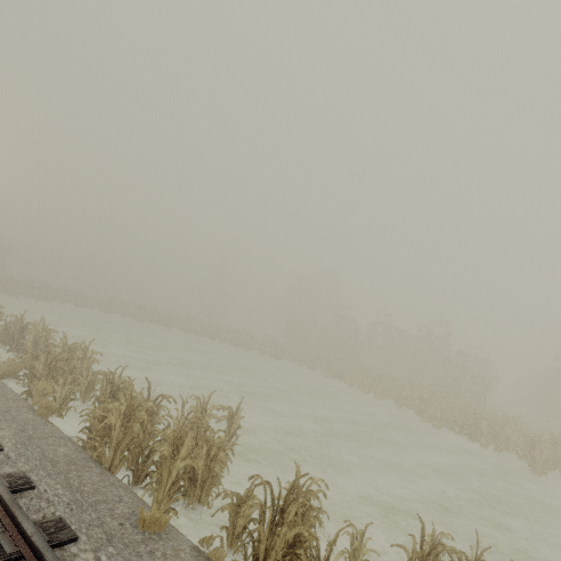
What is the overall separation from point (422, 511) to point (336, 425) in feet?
23.9

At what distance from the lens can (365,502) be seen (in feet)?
29.9

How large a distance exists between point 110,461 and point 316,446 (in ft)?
26.8

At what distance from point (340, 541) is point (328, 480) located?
9.68 feet

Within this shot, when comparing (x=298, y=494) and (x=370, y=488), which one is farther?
(x=370, y=488)

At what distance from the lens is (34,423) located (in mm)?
6752

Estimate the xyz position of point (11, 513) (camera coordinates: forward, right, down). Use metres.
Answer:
(3.65, -2.91, 2.54)

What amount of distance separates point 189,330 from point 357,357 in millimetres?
18517

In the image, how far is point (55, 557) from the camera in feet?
10.4

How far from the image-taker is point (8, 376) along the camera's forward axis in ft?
33.5

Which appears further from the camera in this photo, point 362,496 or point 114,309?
point 114,309

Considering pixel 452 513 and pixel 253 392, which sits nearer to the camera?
pixel 452 513

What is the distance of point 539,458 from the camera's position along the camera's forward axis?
14.7 meters

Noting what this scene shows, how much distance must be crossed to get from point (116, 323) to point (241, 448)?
30.1 m

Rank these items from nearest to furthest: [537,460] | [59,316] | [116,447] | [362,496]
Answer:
[116,447], [362,496], [537,460], [59,316]

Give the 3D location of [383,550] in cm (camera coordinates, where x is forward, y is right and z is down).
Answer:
(709, 212, 558)

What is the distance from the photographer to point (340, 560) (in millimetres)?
6389

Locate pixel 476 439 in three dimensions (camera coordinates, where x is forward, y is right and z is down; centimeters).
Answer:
(1825, 996, 824)

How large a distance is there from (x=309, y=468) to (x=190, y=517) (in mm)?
5122

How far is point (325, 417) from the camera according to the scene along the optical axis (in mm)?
17742

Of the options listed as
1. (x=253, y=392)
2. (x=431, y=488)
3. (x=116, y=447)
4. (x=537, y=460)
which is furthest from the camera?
(x=253, y=392)
